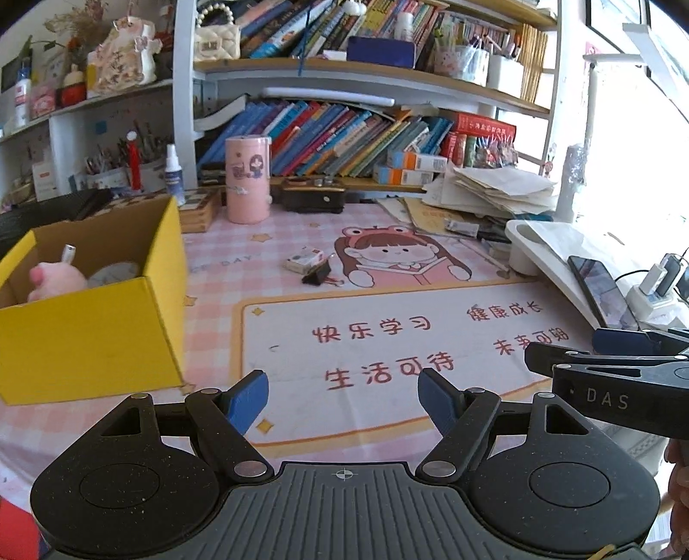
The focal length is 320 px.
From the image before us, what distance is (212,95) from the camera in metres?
0.706

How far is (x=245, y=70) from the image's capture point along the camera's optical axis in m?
0.538

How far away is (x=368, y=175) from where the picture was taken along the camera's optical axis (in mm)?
754

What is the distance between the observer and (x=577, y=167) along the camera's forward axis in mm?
482

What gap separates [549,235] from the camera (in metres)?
0.453

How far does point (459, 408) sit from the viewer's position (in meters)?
0.096

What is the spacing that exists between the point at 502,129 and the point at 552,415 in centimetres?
92.2

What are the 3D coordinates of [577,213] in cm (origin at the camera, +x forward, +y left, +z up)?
(58.4, -53.5, 19.3)

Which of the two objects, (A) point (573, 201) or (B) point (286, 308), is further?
(A) point (573, 201)

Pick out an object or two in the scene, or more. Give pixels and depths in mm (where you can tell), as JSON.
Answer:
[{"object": "black case", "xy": [313, 196], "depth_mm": 606}, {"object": "pink plush toy", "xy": [56, 280]}, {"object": "yellow cardboard box", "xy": [93, 332], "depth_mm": 193}, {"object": "pink tumbler", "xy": [249, 179], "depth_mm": 516}, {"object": "pink desk mat", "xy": [388, 345], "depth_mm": 326}, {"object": "black binder clip", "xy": [318, 274], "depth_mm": 403}]

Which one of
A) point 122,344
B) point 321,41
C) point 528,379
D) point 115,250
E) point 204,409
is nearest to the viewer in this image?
point 204,409

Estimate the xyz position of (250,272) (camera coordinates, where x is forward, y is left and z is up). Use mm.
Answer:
(423, 130, 34)

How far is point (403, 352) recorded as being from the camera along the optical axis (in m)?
0.318

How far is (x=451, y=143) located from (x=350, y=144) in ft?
0.879

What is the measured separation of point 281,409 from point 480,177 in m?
0.622

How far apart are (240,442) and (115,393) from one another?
25.4 centimetres

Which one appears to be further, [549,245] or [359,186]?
[359,186]

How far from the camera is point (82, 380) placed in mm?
207
